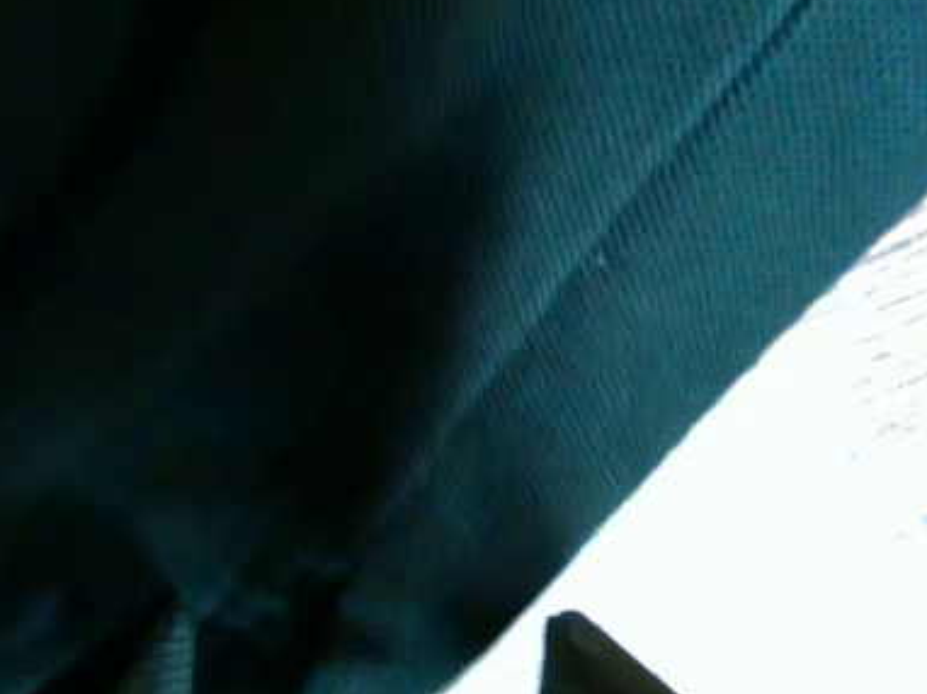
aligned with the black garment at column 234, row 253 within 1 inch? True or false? false
